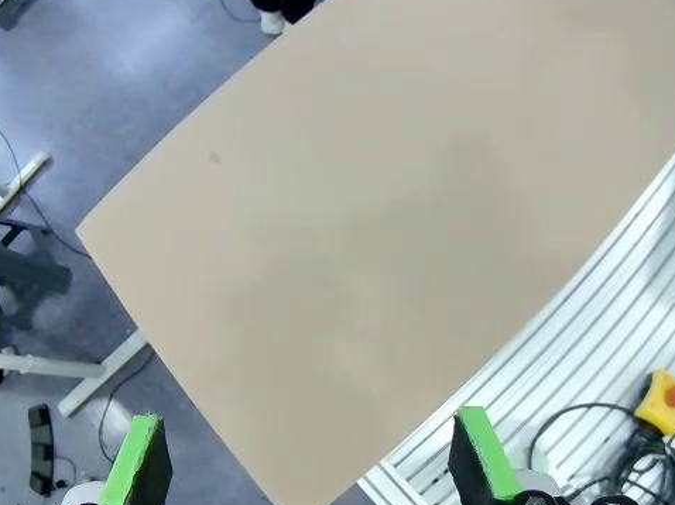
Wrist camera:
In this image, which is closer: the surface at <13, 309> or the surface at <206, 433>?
The surface at <206, 433>.

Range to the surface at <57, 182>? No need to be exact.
193 cm.

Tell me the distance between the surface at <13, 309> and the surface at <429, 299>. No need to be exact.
187 cm.

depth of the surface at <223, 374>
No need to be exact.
69 cm.

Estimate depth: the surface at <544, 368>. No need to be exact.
74 cm.

